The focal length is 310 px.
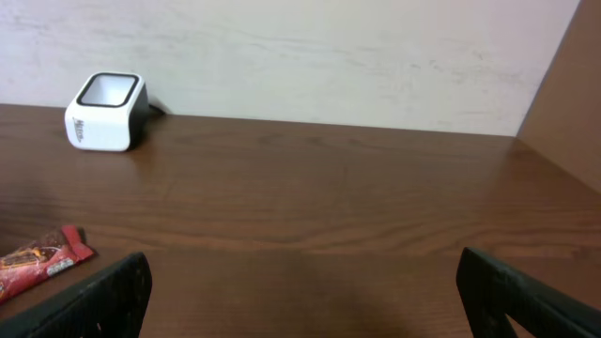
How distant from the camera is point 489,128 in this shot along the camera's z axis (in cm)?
66.8

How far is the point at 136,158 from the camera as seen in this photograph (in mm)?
450

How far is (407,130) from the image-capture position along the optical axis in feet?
2.119

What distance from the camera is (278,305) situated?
268 mm

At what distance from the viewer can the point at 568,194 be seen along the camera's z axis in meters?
0.487

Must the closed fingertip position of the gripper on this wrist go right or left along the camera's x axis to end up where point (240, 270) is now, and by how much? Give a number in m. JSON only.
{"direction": "left", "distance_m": 0.055}

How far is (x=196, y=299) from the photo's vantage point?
0.264m

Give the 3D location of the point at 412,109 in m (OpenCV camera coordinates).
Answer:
(0.239, -0.121, 0.632)

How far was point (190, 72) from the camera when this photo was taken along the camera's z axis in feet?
1.847

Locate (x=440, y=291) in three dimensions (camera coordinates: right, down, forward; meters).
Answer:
(0.141, 0.122, 0.298)

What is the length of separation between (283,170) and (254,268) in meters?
0.190

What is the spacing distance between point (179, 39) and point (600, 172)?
754 millimetres

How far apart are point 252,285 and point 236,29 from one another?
43.6 centimetres

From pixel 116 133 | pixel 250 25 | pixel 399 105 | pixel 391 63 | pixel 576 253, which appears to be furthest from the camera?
pixel 399 105

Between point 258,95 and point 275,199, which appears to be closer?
point 275,199

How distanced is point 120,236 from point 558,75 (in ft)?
2.583

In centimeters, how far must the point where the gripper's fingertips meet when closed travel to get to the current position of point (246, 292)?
20.3

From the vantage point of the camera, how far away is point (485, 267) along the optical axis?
8.3 centimetres

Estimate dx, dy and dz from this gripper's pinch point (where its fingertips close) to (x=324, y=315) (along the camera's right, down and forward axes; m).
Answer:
(0.023, 0.094, 0.169)

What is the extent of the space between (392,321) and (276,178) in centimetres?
24.0

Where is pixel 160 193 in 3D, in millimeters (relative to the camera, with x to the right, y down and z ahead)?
(-174, 33, 384)

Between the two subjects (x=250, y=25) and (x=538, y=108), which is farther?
(x=538, y=108)

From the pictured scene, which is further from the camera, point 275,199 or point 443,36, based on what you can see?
point 443,36

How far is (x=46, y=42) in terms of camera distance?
52.1 centimetres

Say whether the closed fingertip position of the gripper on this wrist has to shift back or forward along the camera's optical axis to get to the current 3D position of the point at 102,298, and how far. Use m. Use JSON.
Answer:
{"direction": "back", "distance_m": 0.023}

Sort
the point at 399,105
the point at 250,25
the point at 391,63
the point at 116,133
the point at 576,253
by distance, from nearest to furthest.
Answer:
the point at 576,253 < the point at 116,133 < the point at 250,25 < the point at 391,63 < the point at 399,105

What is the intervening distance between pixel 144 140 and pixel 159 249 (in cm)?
25.7
